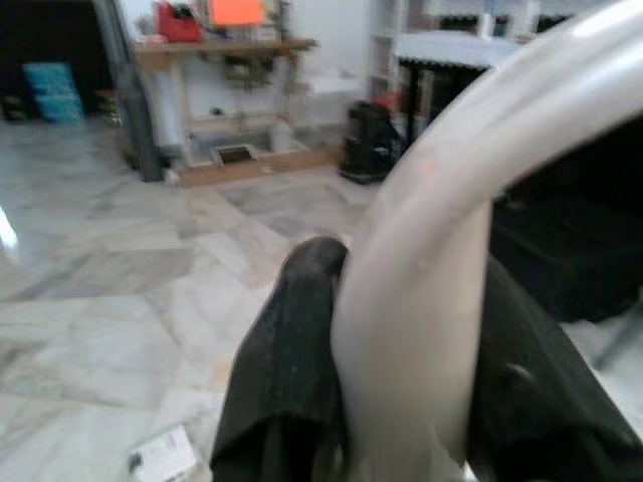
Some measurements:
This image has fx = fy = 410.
depth of point (411,443)
Reply in plain English. About 6.2 cm.
Compare the depth of point (146,382) and point (382,447). Which is farther? Reply in plain English. Point (146,382) is further away.
Camera-to-point (544,102) range? Reply in plain English. 5.8 cm or so.
Please give distance of point (146,382) from point (145,385). Reply in plain English. Best guess: 1.0 cm.
Quick one: depth of point (46,381)? Reply in plain English. Somewhere near 103.9 cm.
does point (412,460) sit closer to the lens than point (145,385) does Yes
